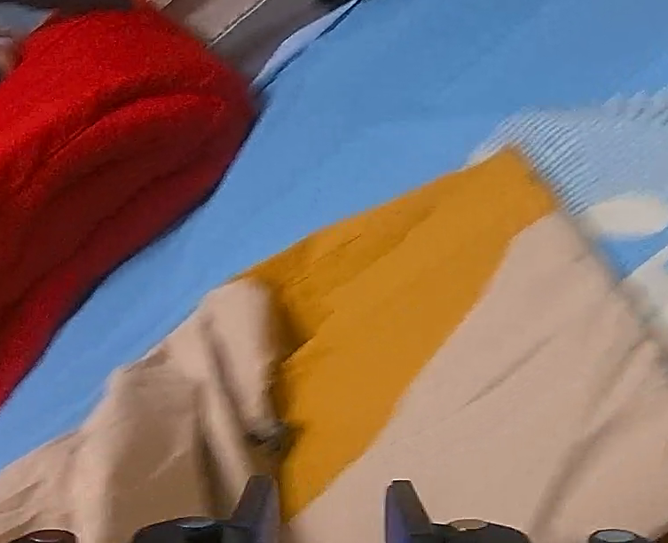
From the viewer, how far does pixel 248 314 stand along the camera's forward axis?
0.448m

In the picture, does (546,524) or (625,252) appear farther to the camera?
(625,252)

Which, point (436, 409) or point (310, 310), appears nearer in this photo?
point (436, 409)

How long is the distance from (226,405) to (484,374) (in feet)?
0.533

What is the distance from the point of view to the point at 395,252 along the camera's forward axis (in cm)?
42.9

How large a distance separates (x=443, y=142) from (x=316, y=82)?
27.9cm

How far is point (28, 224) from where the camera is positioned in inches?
26.11

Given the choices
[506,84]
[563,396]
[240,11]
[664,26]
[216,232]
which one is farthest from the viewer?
[240,11]

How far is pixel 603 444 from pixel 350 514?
0.137 metres

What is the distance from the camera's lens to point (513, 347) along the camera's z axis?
29.3cm

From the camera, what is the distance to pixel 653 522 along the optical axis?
0.655 feet

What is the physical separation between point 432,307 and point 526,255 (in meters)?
0.068

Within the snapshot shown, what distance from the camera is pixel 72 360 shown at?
0.699m

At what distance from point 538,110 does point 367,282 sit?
177mm

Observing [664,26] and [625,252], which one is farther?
[664,26]

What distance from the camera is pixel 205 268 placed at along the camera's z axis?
61.8 centimetres

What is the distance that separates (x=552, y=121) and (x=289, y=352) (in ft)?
0.783

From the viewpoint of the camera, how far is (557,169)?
405 mm

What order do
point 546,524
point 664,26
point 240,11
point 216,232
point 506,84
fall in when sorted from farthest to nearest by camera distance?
point 240,11 → point 216,232 → point 506,84 → point 664,26 → point 546,524

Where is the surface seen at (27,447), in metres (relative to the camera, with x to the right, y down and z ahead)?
(-0.334, 0.185, 0.650)

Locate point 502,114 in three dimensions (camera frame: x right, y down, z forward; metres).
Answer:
(0.125, -0.118, 0.476)

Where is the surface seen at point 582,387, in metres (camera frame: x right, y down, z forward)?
(0.100, 0.045, 0.252)

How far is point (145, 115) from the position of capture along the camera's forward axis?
652 millimetres
